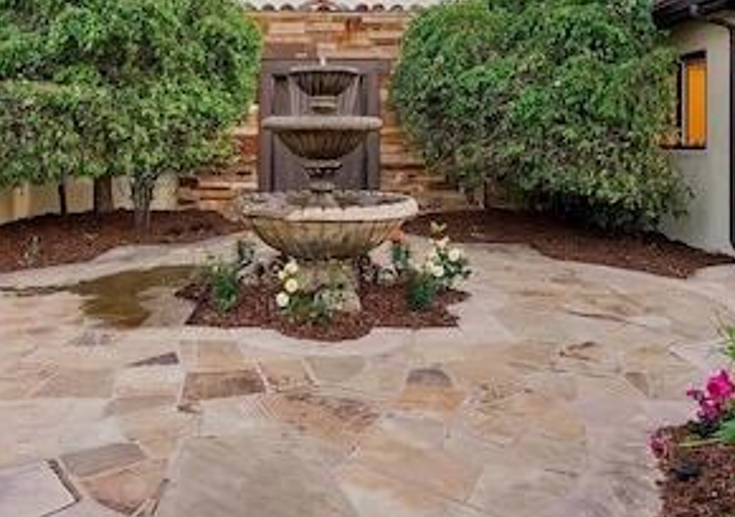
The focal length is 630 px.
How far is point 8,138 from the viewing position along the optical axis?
650 cm

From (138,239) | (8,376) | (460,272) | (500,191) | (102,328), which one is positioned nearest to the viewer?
(8,376)

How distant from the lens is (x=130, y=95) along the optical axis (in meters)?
6.90

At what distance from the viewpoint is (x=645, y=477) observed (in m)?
2.95

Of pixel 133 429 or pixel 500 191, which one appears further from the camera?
pixel 500 191

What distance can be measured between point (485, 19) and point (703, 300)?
4301 millimetres

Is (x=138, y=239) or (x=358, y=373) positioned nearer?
(x=358, y=373)

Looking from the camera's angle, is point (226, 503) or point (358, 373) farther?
point (358, 373)

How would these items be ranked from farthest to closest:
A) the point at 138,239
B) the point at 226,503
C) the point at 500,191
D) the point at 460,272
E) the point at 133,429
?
the point at 500,191, the point at 138,239, the point at 460,272, the point at 133,429, the point at 226,503

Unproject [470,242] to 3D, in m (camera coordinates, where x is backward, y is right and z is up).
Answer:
(-8.89, 1.37, 0.31)

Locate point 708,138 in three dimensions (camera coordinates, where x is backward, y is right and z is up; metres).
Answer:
(-8.11, 4.23, 1.58)

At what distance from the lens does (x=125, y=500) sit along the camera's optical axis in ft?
8.49

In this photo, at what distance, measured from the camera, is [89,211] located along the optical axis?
9.65 meters

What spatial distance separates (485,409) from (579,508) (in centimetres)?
94

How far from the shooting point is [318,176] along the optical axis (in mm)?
5360

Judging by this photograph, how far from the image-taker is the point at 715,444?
3.14 m

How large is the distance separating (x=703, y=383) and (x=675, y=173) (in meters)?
4.85

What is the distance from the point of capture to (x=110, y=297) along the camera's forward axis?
5652 mm

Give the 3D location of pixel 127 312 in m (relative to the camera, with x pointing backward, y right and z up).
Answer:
(-5.19, -1.98, -0.41)

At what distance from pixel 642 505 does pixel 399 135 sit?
8551 mm

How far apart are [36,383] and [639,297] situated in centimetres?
502

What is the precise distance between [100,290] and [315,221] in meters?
2.54

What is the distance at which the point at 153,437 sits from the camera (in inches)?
122
